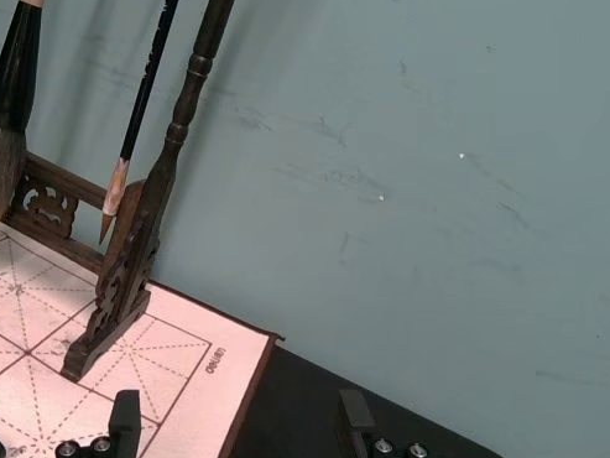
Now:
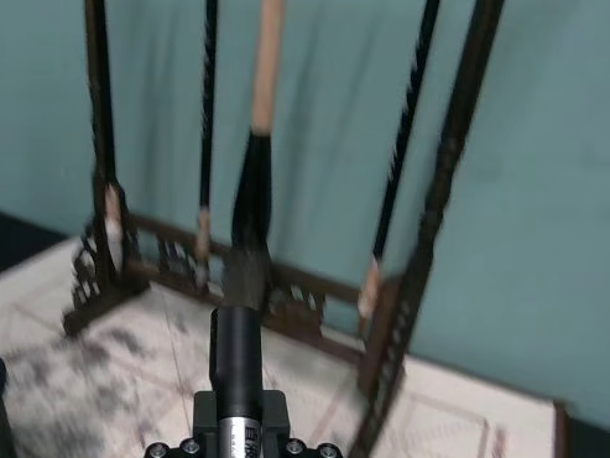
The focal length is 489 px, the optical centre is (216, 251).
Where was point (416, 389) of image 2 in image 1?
[156, 311]
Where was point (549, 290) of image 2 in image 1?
[280, 237]
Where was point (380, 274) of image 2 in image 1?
[125, 175]
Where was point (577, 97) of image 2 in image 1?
[319, 70]
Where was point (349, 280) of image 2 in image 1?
hidden
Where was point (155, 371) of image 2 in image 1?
out of view
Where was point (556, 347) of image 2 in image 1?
[278, 288]
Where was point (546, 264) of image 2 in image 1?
[280, 213]
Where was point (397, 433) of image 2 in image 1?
[128, 343]
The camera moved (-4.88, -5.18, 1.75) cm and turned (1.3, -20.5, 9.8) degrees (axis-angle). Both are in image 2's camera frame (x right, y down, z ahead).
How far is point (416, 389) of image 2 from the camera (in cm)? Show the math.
Match in image 1: (156, 311)
Lens distortion: small
Corrected for the turn = (156, 311) rotated by (-1.3, 20.5, -9.8) degrees = (345, 318)
Shift in x = 345 − 416 = -71 px
Pixels from centre = 345 − 216 = 129 px
Depth = (focal length × move right − pixels from centre × move ahead) ÷ shift = (489 × (-4.88) − 129 × 1.75) ÷ (-71) = (-2386.32 − 225.75) ÷ (-71) = -2612.07 ÷ (-71) = 36.8 cm
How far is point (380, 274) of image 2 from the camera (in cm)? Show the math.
Match in image 1: (125, 175)
Lens distortion: small
Corrected for the turn = (125, 175) rotated by (-1.3, 20.5, -9.8) degrees = (290, 188)
Shift in x = 290 − 380 = -90 px
Pixels from centre = 290 − 216 = 74 px
Depth = (focal length × move right − pixels from centre × move ahead) ÷ shift = (489 × (-4.88) − 74 × 1.75) ÷ (-90) = (-2386.32 − 129.5) ÷ (-90) = -2515.82 ÷ (-90) = 28.0 cm
